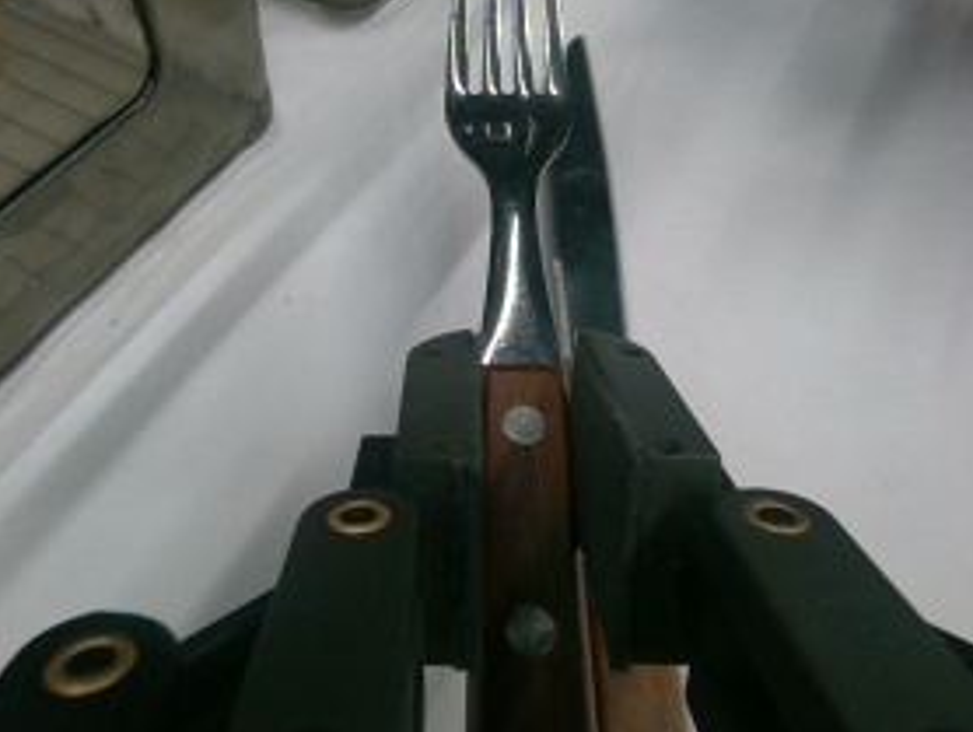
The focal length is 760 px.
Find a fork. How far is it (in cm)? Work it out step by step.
Location: (509, 117)
Edges: (460, 145), (561, 145)
Apparent span = 561 - 460 = 101 px
Physical span ≈ 1.8 cm
Depth = focal length * physical span / apparent span = 760 * 1.8 / 101 = 13.5 cm
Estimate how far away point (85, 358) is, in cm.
14.7
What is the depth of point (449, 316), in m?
0.16
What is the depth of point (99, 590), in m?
0.12
